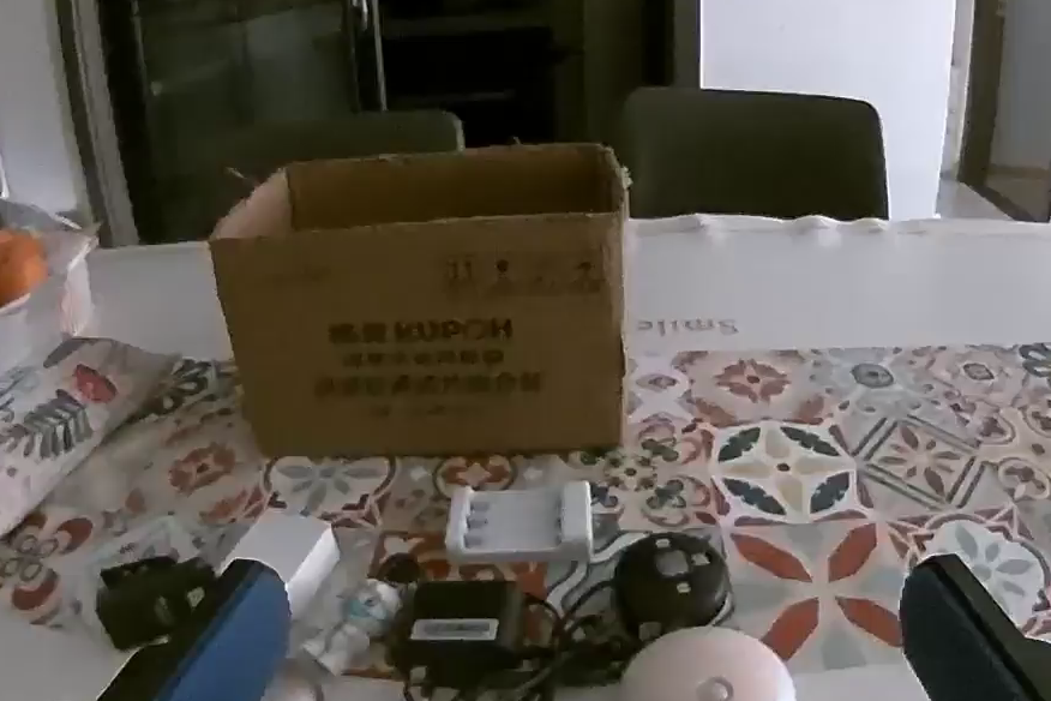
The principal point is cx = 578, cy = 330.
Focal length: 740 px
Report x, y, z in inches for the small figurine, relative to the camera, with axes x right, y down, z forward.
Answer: (-4.2, 4.8, 11.9)
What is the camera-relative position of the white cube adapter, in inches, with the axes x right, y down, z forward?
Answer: (-5.8, 3.9, 13.3)
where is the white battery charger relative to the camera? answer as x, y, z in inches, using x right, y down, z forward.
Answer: (-1.5, 3.5, 14.8)
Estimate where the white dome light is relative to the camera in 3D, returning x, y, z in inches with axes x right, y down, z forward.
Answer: (1.7, 5.0, 10.1)
